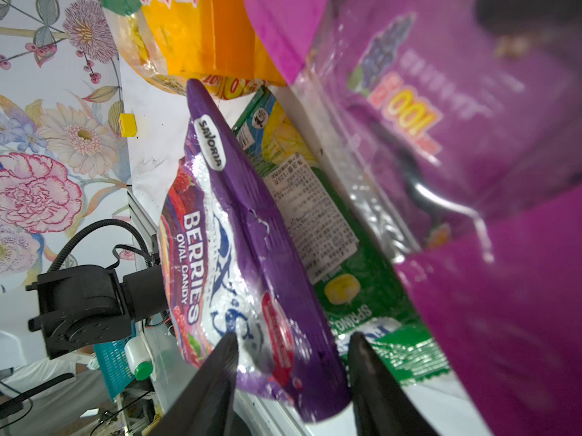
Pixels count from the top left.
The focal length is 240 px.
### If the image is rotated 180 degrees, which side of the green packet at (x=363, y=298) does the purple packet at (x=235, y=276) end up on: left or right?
Right

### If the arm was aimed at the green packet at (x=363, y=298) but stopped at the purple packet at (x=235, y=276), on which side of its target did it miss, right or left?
Left

